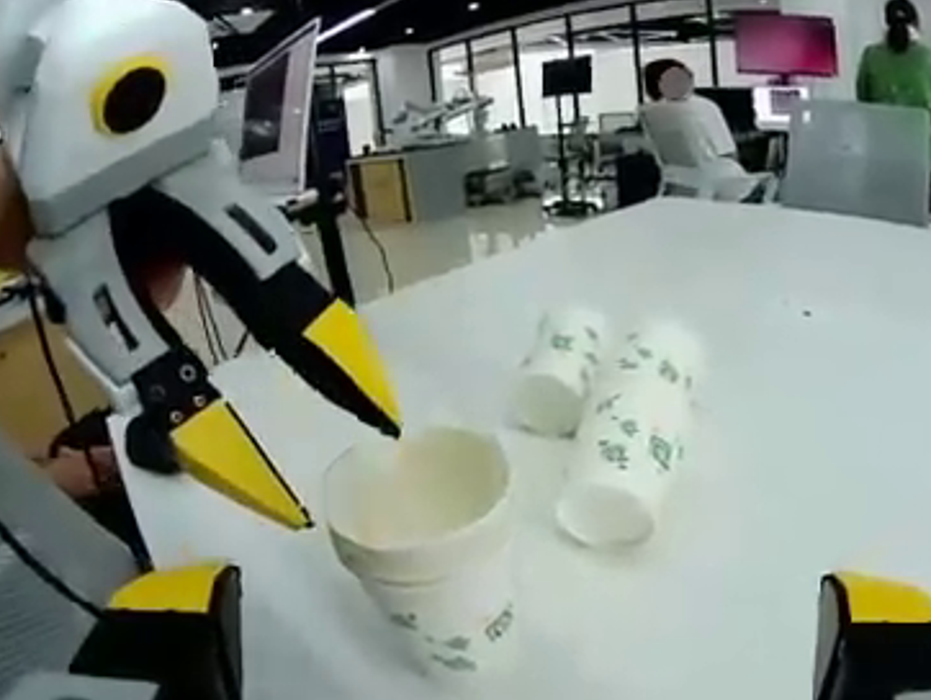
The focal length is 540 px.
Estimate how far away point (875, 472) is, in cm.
28.9
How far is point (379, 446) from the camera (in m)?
0.207
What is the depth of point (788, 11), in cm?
379.6
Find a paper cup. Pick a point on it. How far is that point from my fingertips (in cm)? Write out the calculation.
Where the fingertips would meet: pixel (571, 536), depth ≈ 12.8 cm
Paper cup: pixel (559, 369), depth ≈ 36.6 cm
Forward = object depth - fingertip depth = 36.6 - 12.8 = 23.8 cm
Right of the fingertips ≈ 1.1 cm
Down from the fingertips ≈ -1.9 cm
Distance = sqrt(forward^2 + right^2 + down^2) = sqrt(23.8^2 + 1.1^2 + (-1.9)^2) = 23.9 cm
